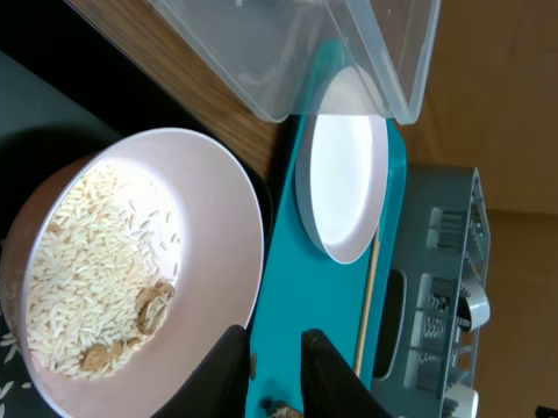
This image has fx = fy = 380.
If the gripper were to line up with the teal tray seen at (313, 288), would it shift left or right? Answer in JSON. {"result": "right"}
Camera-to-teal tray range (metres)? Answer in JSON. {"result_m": 0.365}
